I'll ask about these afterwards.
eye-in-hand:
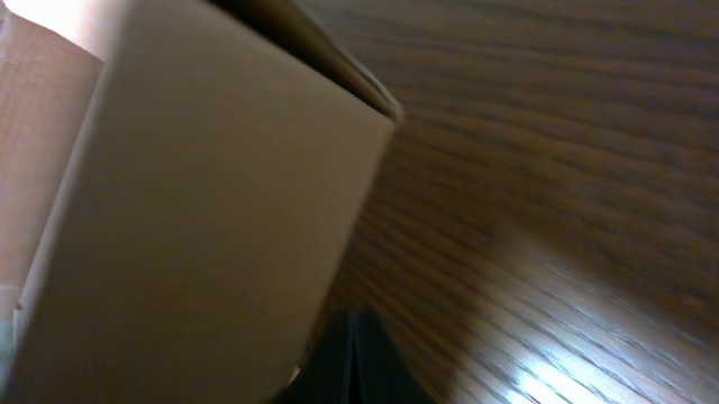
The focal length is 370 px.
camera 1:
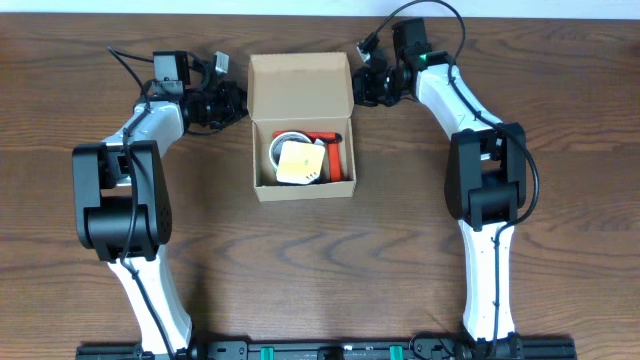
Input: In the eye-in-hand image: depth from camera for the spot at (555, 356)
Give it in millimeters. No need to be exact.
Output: 103
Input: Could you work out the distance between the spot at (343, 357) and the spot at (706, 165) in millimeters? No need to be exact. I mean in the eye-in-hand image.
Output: 90
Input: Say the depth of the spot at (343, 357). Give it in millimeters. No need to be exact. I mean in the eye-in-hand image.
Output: 71
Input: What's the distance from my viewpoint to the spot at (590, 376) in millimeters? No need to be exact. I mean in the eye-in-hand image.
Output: 97
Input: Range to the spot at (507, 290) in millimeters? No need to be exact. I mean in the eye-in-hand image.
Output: 113
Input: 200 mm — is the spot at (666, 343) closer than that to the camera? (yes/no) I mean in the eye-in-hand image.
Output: Yes
